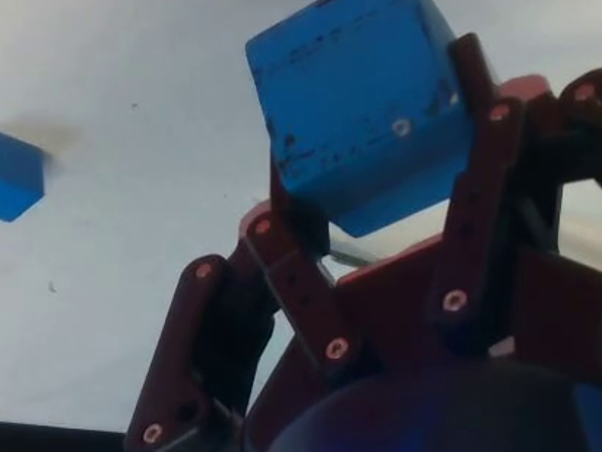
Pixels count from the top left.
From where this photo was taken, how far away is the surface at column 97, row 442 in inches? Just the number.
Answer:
40.2
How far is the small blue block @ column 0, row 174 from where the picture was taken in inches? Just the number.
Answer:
16.0
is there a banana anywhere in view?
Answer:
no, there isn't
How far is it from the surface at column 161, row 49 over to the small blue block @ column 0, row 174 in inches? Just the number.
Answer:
3.8
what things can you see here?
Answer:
two blue blocks, a dark gripper, a white surface
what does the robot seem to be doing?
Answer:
picking up or moving blocks
